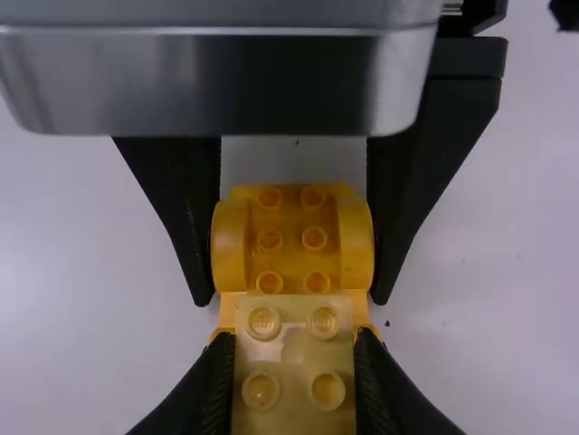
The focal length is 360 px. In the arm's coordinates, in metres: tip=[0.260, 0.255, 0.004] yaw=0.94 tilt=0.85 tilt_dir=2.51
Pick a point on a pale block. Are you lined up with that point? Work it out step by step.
Pale block: pixel (294, 362)
Spot straight below the gripper: (293, 351)
Error right in the image ≈ 0.000 m
Error up in the image ≈ -0.002 m
Image right, in the arm's axes = (cos(yaw), sin(yaw)) = (cos(0.94), sin(0.94)) = (0.590, 0.808)
Image up, in the arm's axes = (-sin(yaw), cos(yaw)) = (-0.808, 0.590)
Move = error right × image right + error up × image up = 0.000 × (0.590, 0.808) + (-0.002) × (-0.808, 0.590) = (0.002, -0.001) m
Target = tip + move = (0.260, 0.255) + (0.002, -0.001) = (0.262, 0.254) m
Length of the move = √(0.002² + (-0.001)²) = 0.002 m
Lined up (within 0.02 m)? 0.002 < 0.02, so yes
